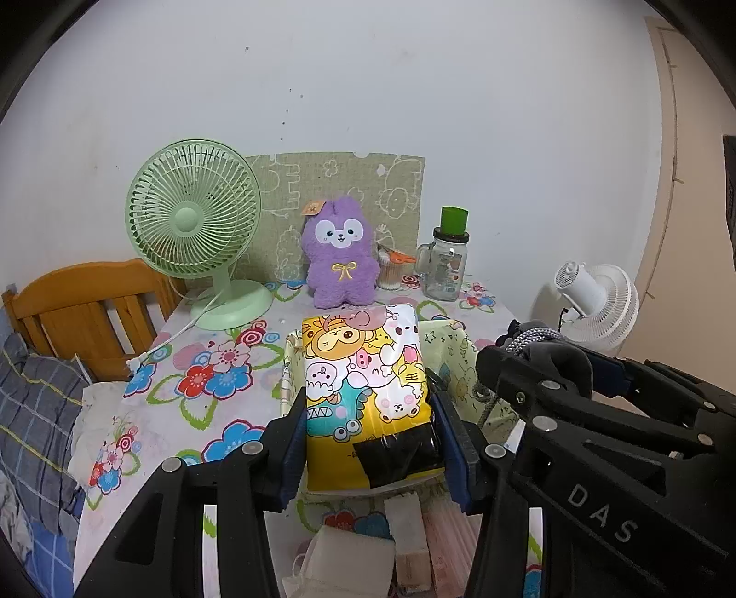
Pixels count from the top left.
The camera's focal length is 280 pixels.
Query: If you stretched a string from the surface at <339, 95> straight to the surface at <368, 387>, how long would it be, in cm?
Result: around 57.5 cm
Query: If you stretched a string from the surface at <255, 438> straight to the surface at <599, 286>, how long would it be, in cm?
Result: around 85.8 cm
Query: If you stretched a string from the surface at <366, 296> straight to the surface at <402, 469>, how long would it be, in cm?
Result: around 45.3 cm
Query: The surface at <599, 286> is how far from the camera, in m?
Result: around 0.595 m
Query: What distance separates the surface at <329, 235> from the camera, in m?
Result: around 0.498 m
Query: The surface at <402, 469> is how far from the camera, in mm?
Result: around 88 mm
